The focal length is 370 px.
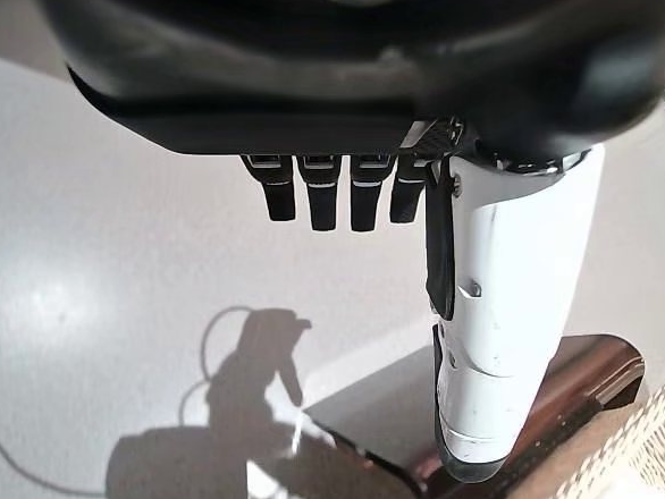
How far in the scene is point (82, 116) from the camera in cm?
74.8

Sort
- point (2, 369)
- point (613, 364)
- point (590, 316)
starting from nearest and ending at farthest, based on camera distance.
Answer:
point (613, 364), point (2, 369), point (590, 316)

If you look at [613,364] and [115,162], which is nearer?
[613,364]

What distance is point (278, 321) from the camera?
2.146ft

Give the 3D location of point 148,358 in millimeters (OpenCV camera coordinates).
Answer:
(-290, 173, 591)

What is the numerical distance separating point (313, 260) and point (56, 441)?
468mm

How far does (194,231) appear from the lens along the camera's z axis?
693 millimetres

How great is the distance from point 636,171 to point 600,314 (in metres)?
0.51

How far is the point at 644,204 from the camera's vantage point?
98.8 centimetres

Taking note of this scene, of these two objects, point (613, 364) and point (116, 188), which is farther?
point (116, 188)

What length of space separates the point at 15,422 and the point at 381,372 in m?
0.55

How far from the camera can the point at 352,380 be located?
0.64 metres

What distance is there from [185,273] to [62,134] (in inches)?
14.68

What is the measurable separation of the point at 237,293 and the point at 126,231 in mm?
225

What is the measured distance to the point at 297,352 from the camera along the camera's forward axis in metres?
0.64

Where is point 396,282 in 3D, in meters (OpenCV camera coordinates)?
(0.128, 0.067, 0.730)

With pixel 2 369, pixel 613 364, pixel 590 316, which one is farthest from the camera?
pixel 590 316

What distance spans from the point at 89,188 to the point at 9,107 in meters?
0.24

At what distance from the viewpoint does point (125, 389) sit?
0.57 metres

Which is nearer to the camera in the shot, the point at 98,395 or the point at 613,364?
the point at 613,364

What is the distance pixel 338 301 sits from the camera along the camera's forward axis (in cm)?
69.1

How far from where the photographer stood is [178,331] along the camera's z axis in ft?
2.02

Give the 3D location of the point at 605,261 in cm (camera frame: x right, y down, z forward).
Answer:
(67.2, 3.0, 88.0)
